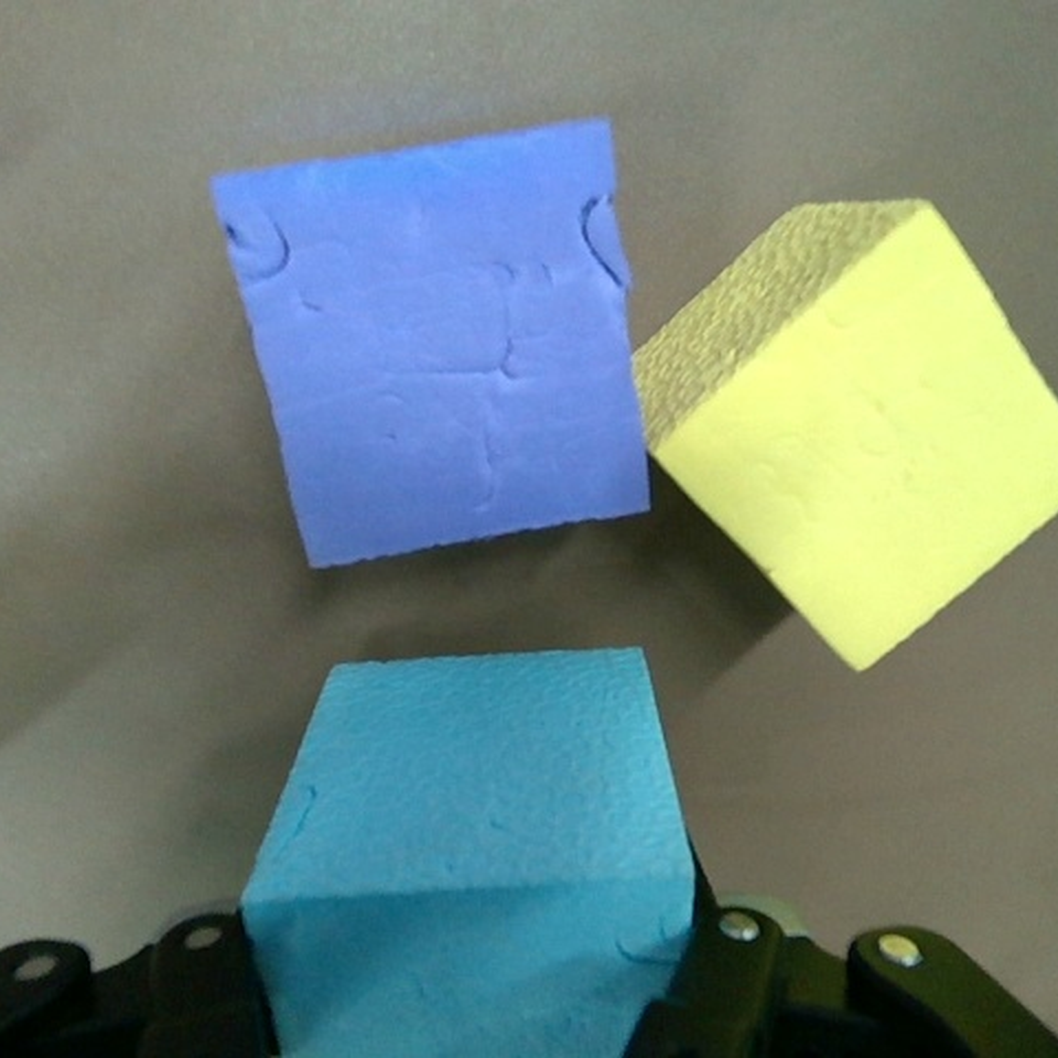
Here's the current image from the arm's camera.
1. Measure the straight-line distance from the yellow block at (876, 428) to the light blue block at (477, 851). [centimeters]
9.4 centimeters
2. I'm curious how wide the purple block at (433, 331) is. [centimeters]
5.7 centimeters
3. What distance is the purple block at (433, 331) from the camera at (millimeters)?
130 millimeters
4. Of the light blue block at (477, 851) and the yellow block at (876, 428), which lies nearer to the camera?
the light blue block
